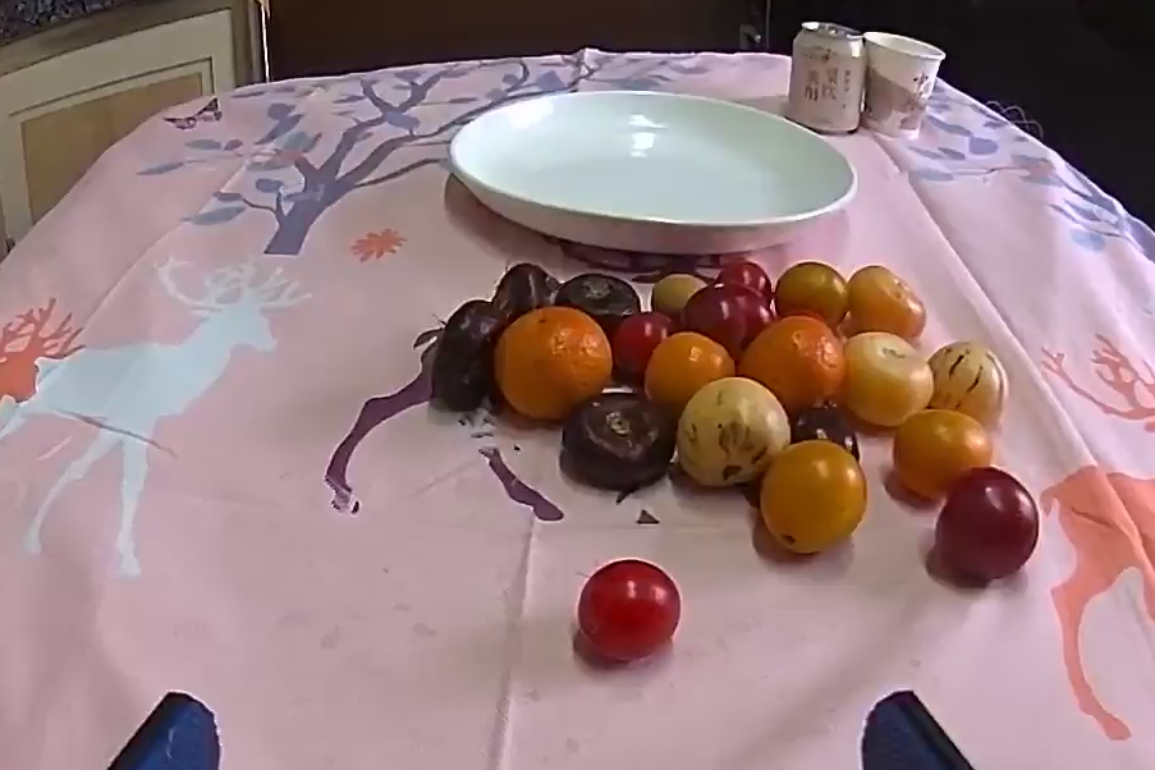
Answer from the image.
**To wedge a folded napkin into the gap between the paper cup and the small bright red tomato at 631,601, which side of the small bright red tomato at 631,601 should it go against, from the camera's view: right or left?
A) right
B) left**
A

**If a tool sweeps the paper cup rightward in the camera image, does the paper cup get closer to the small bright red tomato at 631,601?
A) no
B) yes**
A

